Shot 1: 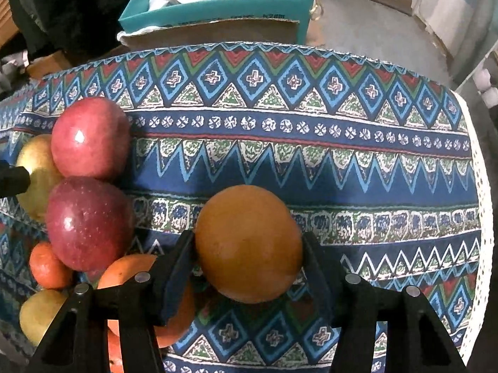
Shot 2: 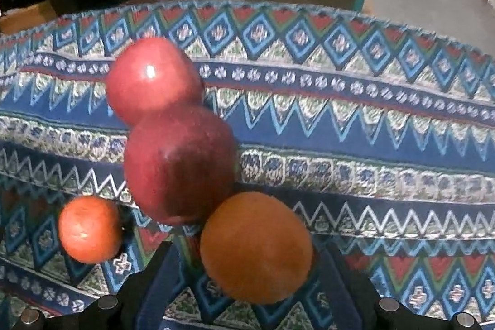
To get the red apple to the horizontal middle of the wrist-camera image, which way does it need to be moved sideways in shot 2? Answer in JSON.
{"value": "right"}
